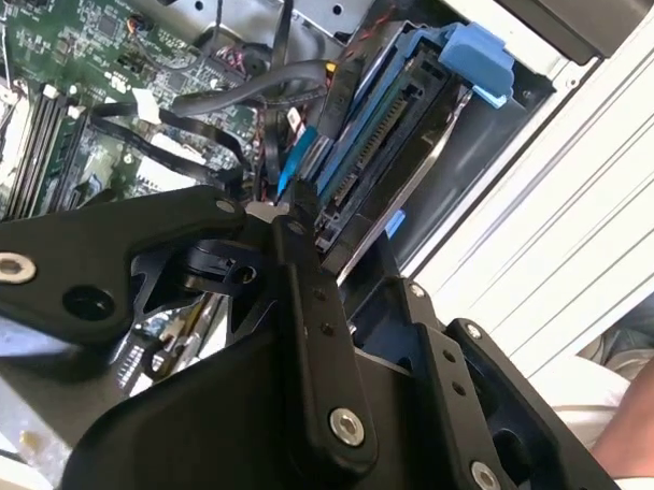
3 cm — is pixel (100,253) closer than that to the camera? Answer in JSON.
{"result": false}
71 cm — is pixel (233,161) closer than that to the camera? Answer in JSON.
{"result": true}
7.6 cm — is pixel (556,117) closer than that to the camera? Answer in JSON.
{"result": false}
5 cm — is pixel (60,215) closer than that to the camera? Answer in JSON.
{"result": false}
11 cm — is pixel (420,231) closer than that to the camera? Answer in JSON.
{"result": false}
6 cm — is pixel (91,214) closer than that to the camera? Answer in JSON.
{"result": false}
